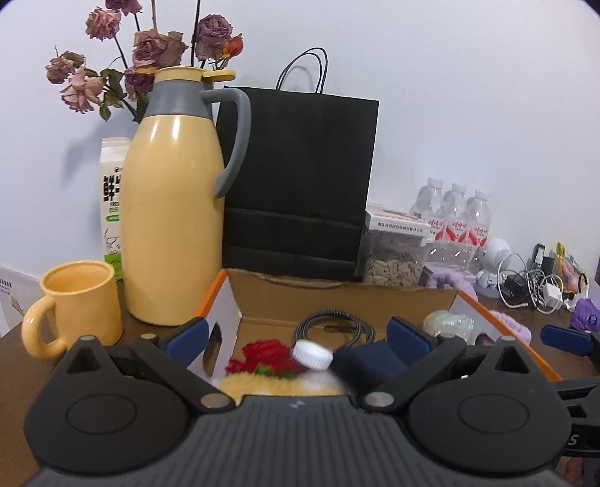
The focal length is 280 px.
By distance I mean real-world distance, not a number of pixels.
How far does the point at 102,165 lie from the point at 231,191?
0.21 m

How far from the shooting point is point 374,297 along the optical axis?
345 millimetres

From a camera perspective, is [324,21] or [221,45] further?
[324,21]

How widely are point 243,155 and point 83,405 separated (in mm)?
281

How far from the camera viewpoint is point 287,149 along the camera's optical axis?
0.41 metres

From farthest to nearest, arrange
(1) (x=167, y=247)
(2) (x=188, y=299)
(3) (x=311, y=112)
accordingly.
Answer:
(3) (x=311, y=112), (2) (x=188, y=299), (1) (x=167, y=247)

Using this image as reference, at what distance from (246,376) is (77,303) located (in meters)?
0.19

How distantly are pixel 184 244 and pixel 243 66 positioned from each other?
1.283 ft

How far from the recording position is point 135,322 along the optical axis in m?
0.30

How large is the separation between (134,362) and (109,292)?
0.713ft

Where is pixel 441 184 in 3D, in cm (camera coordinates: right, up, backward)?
(28.4, 13.0, -49.6)

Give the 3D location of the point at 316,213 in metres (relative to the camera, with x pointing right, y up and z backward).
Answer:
(0.028, 0.057, -0.432)

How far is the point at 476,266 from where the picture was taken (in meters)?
0.54

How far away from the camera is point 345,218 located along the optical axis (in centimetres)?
43.0

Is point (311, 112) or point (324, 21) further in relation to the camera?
point (324, 21)

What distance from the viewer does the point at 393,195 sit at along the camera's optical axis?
0.54 m

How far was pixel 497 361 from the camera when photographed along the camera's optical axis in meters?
0.07

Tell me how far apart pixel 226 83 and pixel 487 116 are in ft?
1.89

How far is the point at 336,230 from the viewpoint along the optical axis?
435mm

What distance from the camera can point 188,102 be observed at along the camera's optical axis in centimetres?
26.9

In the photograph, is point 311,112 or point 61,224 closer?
point 311,112

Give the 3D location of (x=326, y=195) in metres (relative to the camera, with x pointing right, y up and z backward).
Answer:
(0.043, 0.084, -0.424)

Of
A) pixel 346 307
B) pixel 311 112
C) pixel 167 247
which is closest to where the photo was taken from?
pixel 167 247
